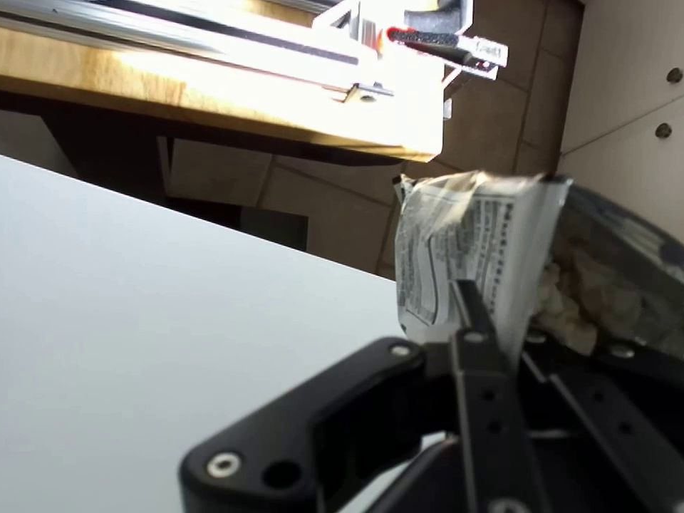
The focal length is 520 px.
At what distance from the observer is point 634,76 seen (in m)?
1.17

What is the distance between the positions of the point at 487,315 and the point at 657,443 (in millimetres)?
60

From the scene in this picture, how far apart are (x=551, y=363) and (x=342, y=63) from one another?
39.9 cm

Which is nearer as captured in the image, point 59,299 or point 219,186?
point 59,299

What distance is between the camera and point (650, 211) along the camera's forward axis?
0.99m

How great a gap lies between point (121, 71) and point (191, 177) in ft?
2.46

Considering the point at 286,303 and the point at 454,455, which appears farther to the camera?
the point at 286,303

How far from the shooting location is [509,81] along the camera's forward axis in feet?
4.63

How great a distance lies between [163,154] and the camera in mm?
591

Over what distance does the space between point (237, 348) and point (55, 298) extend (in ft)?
0.43

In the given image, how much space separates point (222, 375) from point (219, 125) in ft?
0.70

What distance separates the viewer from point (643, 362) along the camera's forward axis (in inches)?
4.36

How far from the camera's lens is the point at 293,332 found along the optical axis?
425 millimetres

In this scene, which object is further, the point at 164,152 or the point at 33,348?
the point at 164,152

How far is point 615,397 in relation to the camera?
93mm

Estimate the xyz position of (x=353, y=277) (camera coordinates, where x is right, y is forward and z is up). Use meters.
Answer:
(0.010, 0.448, -0.018)

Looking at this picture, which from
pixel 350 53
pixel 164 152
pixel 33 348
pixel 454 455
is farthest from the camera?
pixel 164 152

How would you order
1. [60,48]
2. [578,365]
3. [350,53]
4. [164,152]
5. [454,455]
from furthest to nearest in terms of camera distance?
[164,152], [350,53], [60,48], [578,365], [454,455]

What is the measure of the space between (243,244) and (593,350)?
332mm

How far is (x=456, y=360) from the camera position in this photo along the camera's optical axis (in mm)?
112

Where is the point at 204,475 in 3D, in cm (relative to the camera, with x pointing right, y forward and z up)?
(-2.2, 8.4, -3.5)

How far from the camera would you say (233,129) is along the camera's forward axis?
1.542ft

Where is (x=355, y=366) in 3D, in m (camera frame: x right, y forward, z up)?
(0.003, 0.114, -0.024)
